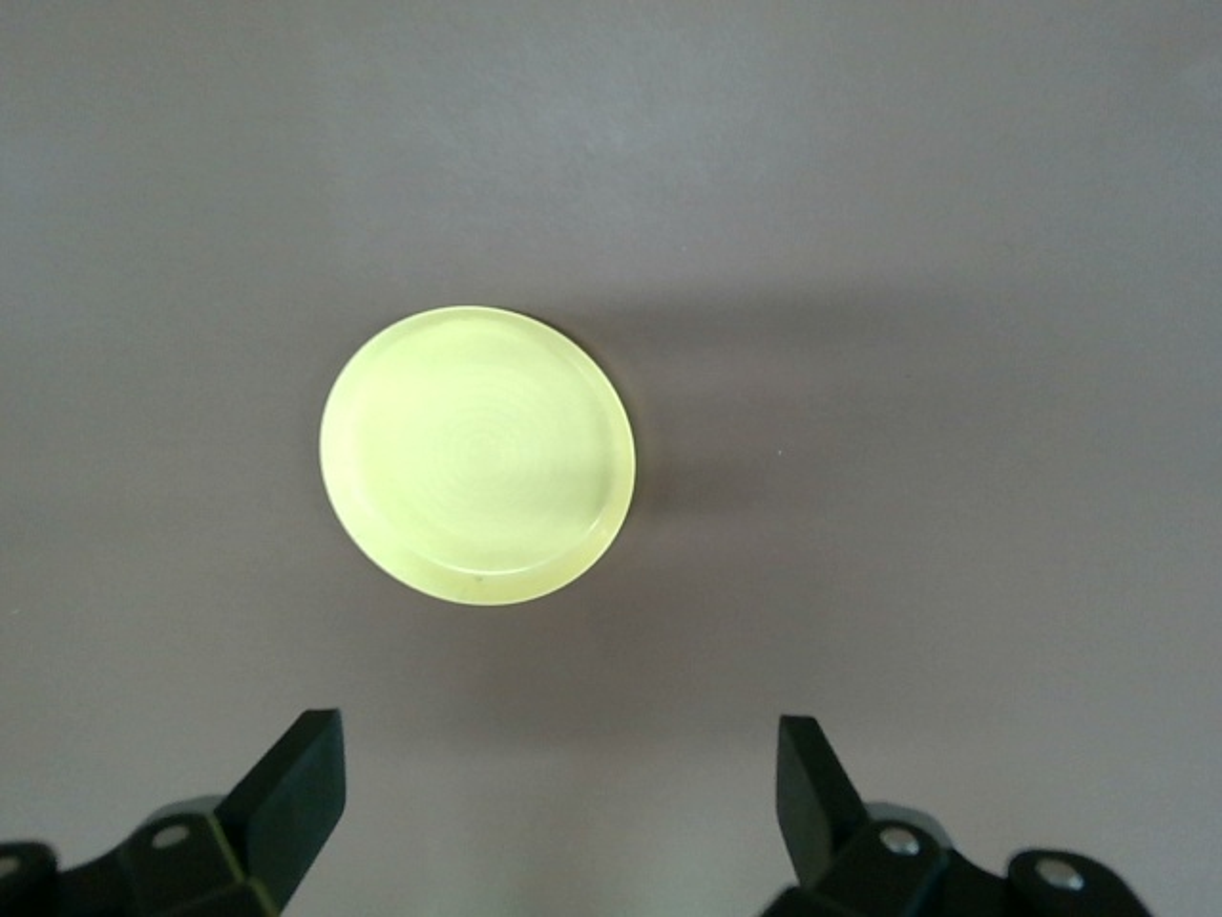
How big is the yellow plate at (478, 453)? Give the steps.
Real size ≈ 18.7 cm
Edge pixels: (366, 344), (588, 567)
Size in the image = √((588 - 366)² + (567 - 344)²) = 315 px
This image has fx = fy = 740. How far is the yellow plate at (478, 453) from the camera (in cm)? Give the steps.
Depth = focal length · real size / size in the image = 740 · 18.7 / 315 = 43.9 cm
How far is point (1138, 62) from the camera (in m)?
0.378
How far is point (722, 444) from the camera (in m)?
0.449
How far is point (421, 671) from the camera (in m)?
0.503
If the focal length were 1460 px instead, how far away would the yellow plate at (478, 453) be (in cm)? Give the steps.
Depth = focal length · real size / size in the image = 1460 · 18.7 / 315 = 86.7 cm
